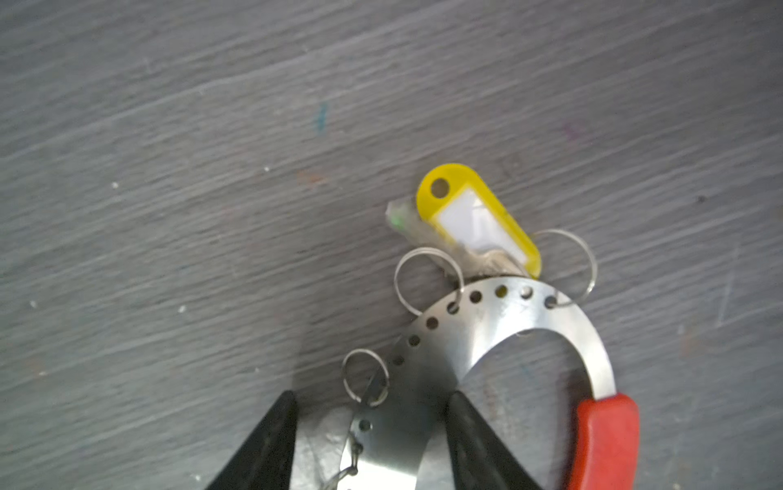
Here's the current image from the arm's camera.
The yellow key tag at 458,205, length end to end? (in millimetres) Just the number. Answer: 49
